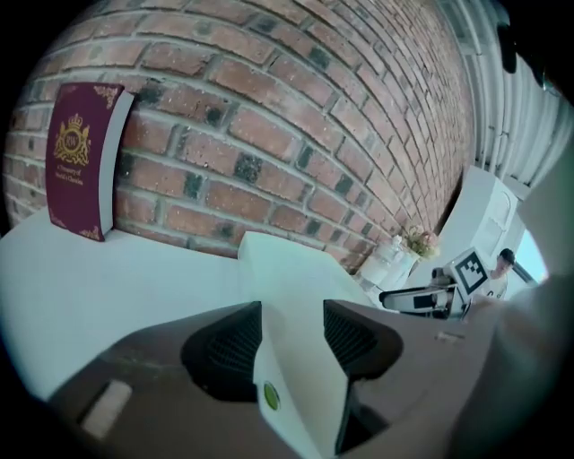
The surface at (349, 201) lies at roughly 30.3 centimeters from the camera.
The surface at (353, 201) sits 30.8 centimeters from the camera.
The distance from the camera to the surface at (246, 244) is 22.3 centimeters.
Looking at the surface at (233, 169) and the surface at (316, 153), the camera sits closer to the surface at (233, 169).
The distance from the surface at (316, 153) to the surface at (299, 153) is 3.3 centimeters.
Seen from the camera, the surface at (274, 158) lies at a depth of 20.0 centimeters.
